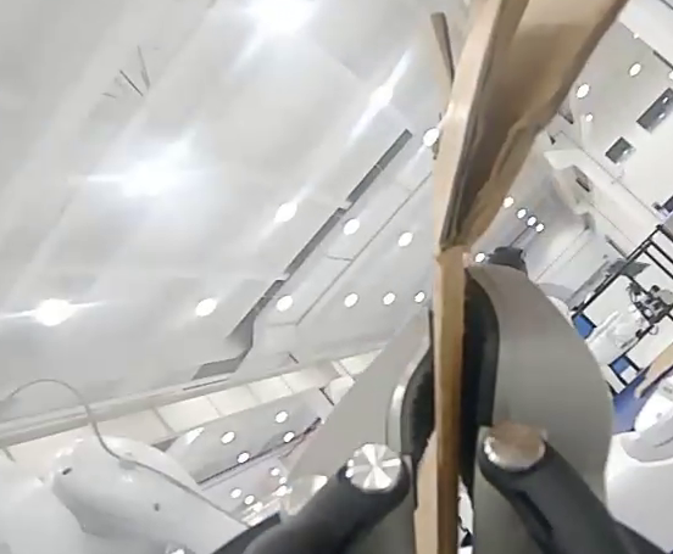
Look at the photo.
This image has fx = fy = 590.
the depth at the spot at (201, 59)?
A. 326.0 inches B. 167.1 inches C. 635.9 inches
B
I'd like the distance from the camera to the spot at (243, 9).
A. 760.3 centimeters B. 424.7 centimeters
B
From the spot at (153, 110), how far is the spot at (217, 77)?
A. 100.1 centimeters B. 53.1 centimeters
B
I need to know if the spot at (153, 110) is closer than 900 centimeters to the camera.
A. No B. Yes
B
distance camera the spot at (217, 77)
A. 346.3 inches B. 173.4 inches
B
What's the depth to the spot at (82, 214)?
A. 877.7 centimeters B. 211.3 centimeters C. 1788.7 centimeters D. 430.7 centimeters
D
